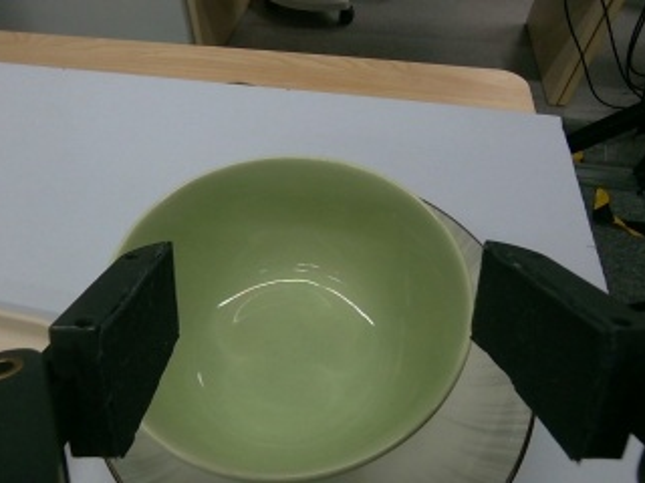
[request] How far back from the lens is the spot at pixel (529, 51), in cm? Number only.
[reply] 154.0
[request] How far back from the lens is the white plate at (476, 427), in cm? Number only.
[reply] 17.2
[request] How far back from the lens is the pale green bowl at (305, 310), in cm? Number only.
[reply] 19.7
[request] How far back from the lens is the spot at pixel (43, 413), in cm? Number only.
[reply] 5.0
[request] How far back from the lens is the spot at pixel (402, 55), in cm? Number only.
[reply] 151.0
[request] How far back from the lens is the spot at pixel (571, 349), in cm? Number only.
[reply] 7.5
